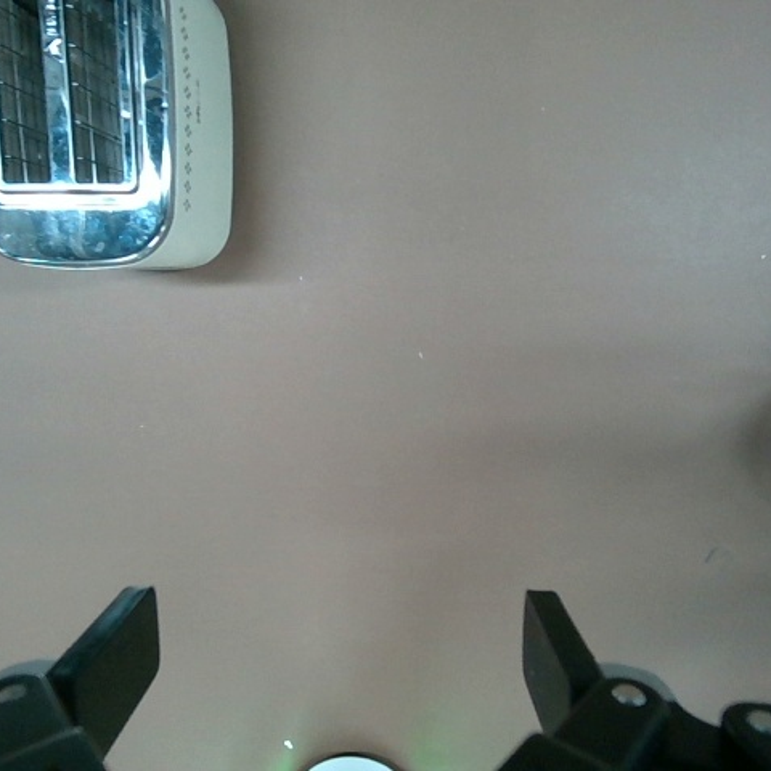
In my own camera frame, to point at the toaster I have to go up.
Taken left-right from the claw, the toaster is located 0.20 m to the left.
The along-axis distance from the fingertips to the toaster works out to 0.31 m.
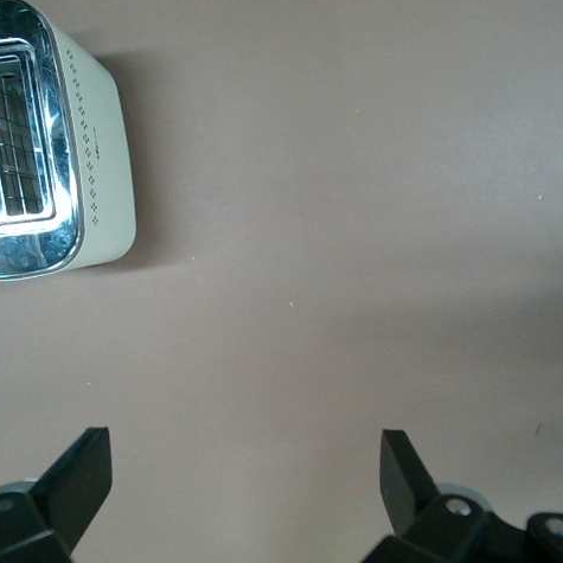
In my own camera frame, to point at the toaster at (13, 115) I have to go up.
Taken left-right from the claw, the toaster at (13, 115) is located 0.24 m to the left.
The along-axis distance from the fingertips to the toaster at (13, 115) works out to 0.30 m.
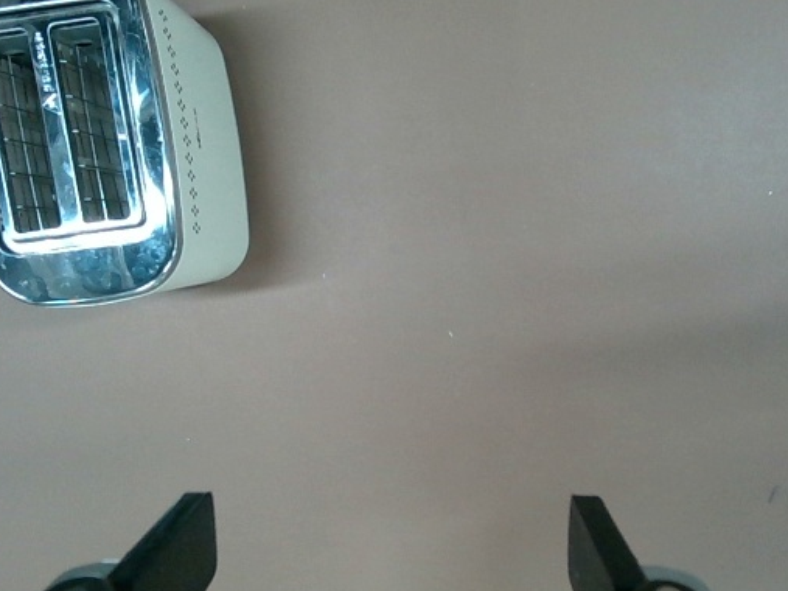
In my own camera frame, to point at the toaster at (94, 125) I have to go up.
Taken left-right from the claw, the toaster at (94, 125) is located 0.25 m to the left.
The along-axis distance from the fingertips to the toaster at (94, 125) works out to 0.31 m.
